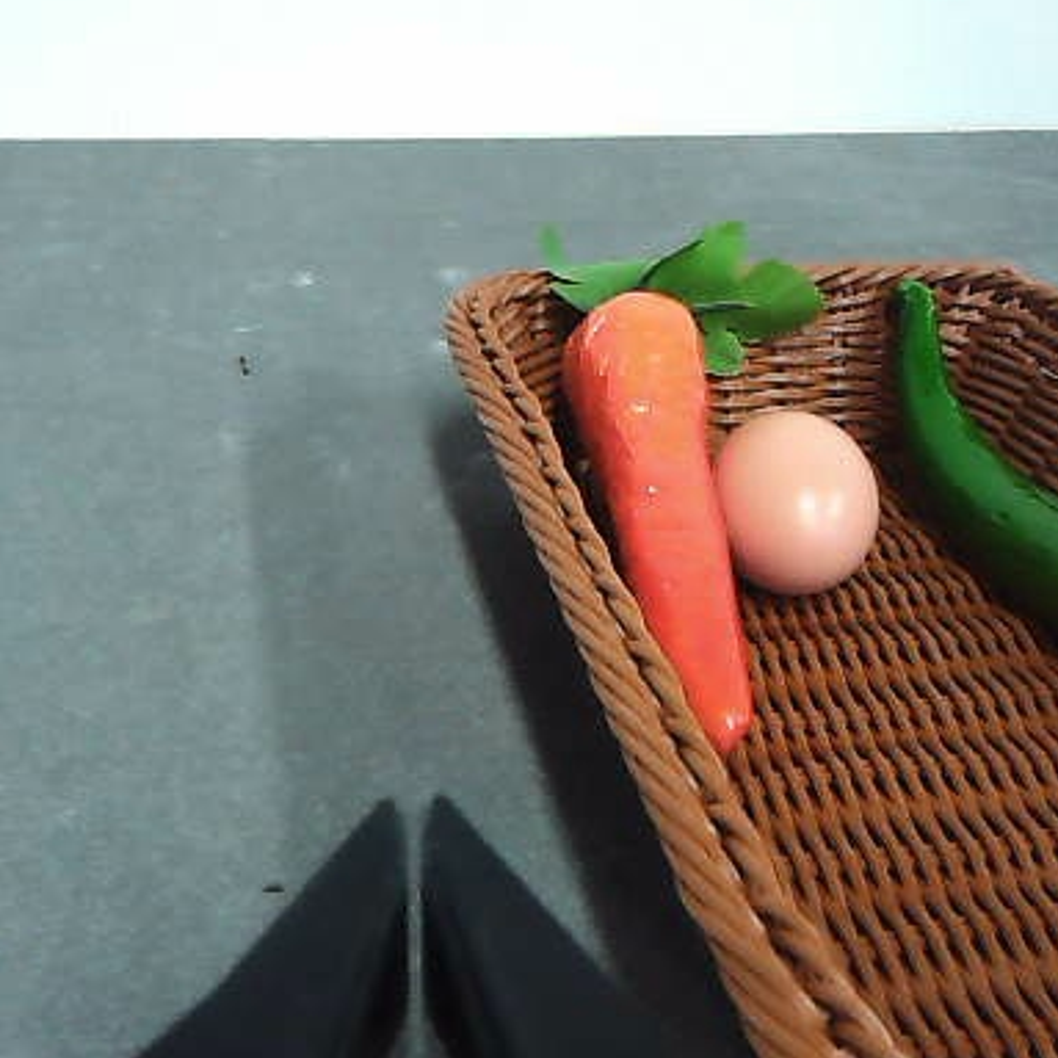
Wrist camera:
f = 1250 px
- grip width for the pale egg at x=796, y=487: 0.040 m.
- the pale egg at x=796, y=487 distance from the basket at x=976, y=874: 0.103 m.
